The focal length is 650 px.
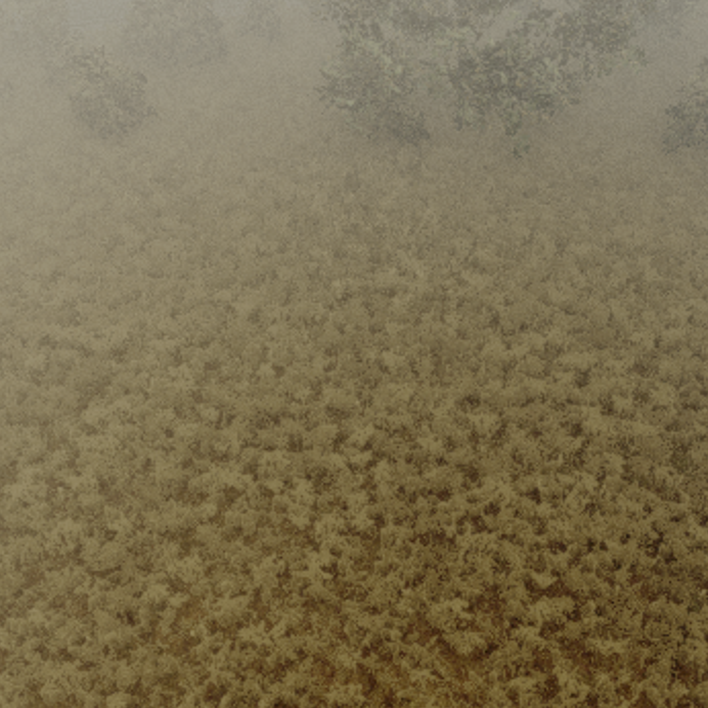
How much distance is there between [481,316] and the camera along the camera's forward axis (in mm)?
17356

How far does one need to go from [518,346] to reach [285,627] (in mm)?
8465

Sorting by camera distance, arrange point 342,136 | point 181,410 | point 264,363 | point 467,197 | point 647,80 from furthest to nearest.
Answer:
point 647,80 > point 342,136 > point 467,197 > point 264,363 > point 181,410

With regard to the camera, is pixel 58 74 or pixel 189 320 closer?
pixel 189 320

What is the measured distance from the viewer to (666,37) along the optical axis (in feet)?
104

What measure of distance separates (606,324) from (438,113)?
42.9ft

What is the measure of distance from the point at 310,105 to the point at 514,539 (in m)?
21.2

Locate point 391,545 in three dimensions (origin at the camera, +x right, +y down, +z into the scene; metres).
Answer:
(0.76, 3.66, 12.31)

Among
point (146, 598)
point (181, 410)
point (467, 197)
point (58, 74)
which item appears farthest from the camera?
point (58, 74)

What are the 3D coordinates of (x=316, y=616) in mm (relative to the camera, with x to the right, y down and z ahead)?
(-620, 4576, 11261)

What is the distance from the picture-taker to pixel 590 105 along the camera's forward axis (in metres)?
28.0

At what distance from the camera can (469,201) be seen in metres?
21.3

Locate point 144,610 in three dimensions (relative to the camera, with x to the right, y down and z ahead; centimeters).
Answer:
(-355, 443, 1141)

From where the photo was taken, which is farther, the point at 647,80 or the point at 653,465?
the point at 647,80

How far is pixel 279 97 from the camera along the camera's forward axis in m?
28.2

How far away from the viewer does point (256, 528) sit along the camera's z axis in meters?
12.8

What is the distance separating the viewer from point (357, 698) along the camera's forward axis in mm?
9968

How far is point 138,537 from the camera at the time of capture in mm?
12505

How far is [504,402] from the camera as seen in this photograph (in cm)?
1438

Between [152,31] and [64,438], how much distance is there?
22376 millimetres

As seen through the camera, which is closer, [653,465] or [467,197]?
[653,465]

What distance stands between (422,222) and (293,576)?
39.9ft

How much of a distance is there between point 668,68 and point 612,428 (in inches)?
981
